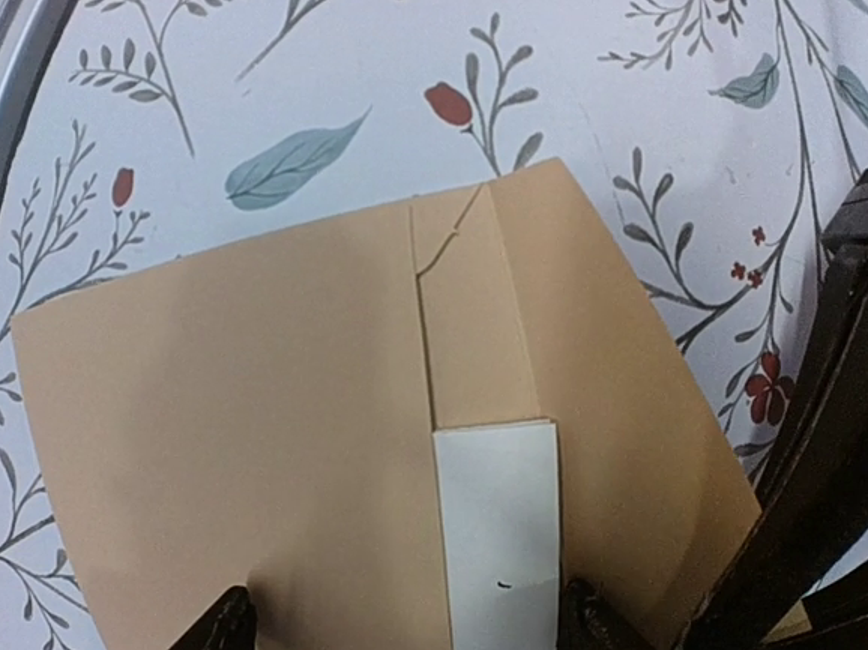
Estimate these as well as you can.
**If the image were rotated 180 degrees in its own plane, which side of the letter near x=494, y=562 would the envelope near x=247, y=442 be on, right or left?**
Right

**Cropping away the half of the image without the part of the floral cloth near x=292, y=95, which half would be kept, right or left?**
Left

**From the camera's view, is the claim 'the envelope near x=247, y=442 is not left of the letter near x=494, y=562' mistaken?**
Yes

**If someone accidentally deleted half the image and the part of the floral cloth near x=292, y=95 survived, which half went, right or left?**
Right

